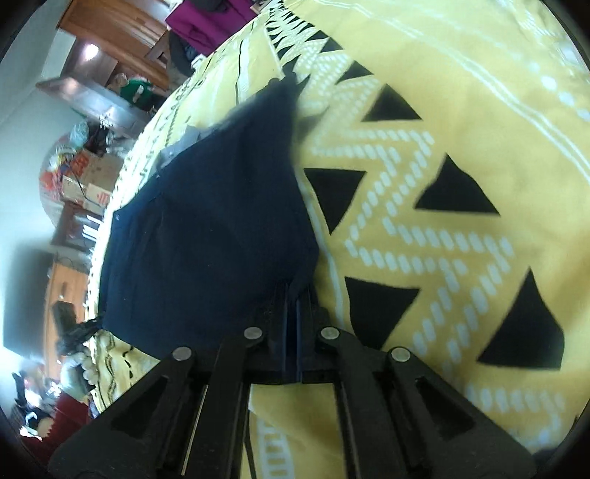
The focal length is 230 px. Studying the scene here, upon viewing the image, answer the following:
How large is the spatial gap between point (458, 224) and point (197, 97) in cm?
76.7

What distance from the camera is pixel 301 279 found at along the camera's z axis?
0.419 feet

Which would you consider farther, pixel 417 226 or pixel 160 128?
pixel 160 128

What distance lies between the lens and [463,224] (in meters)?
0.09

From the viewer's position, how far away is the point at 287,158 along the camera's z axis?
0.576ft

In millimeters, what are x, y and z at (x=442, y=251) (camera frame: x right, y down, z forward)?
(65, 3, 89)

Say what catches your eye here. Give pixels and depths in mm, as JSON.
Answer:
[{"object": "bedspread", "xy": [461, 184], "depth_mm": 89}]

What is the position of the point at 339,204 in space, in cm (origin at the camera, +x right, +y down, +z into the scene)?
(2.5, -2.3, 13.2)

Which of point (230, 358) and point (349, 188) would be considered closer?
point (230, 358)

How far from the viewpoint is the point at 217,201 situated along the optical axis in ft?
0.65

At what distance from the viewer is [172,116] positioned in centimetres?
69.6

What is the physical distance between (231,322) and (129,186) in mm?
864

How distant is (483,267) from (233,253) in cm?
16.0

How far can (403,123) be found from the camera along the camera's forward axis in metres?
0.12

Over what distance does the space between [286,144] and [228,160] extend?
0.195 ft

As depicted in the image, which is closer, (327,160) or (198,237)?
(327,160)

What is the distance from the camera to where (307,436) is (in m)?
0.10

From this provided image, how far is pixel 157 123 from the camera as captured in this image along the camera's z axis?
0.88 metres
